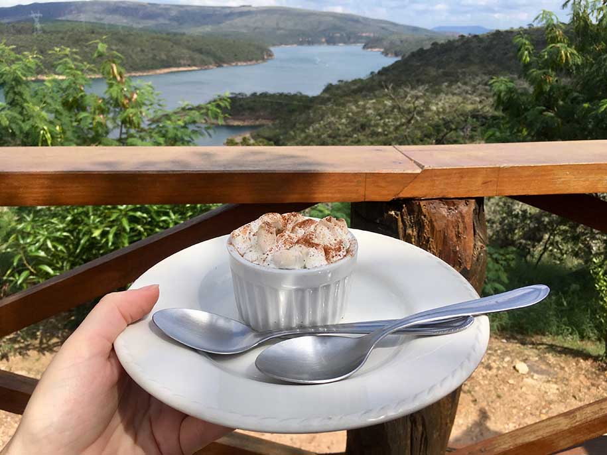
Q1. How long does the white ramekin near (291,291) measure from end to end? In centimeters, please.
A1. 6.4

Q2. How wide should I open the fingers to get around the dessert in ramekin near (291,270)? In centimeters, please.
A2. 6.5

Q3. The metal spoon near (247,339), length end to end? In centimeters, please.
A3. 15.8

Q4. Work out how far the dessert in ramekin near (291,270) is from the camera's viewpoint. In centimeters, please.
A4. 40.6

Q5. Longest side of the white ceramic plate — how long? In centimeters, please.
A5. 17.4

